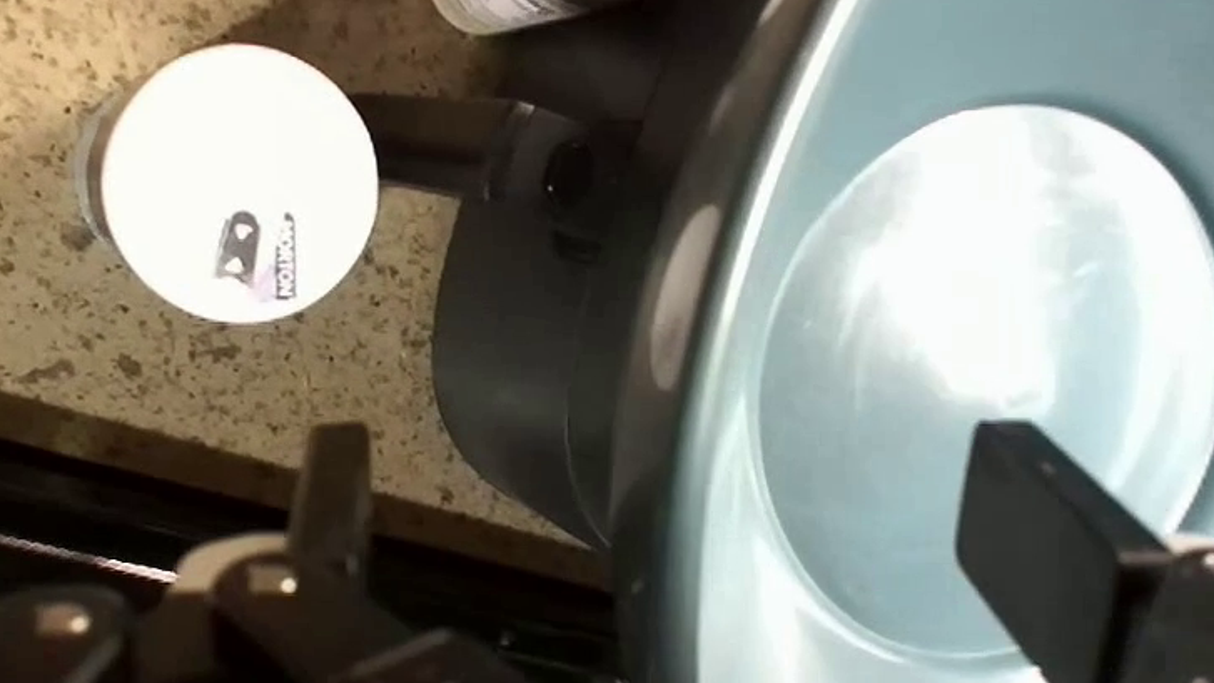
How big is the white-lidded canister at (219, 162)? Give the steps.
True size ≈ 8.4 cm
Opposite edges: (144, 80), (333, 286)
Size in pixels = √((333 − 144)² + (286 − 80)²) = 280 px
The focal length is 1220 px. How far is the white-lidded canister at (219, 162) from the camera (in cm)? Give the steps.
Depth = focal length × true size / size in pixels = 1220 × 8.4 / 280 = 36.6 cm
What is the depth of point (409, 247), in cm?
54.1
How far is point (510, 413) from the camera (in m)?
0.463
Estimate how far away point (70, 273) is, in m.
0.495
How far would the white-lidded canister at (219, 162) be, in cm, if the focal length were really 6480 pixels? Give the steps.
Depth = focal length × true size / size in pixels = 6480 × 8.4 / 280 = 194.4 cm
